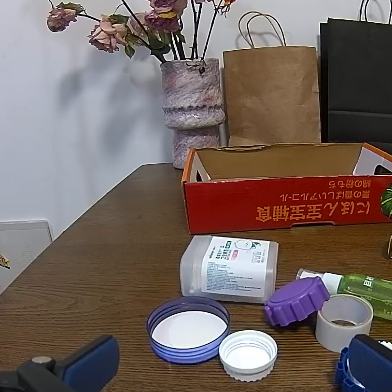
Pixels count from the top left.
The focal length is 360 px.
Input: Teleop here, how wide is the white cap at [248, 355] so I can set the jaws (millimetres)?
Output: 41mm
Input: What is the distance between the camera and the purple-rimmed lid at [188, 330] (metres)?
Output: It's 0.289m away.
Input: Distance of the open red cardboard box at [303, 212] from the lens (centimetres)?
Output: Depth: 45.8cm.
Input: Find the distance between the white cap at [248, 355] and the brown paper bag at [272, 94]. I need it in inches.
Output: The distance is about 24.8in.
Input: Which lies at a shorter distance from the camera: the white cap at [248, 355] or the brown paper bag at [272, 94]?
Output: The white cap is in front.
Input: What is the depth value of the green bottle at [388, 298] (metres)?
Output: The camera is 0.279m from the green bottle at [388, 298].
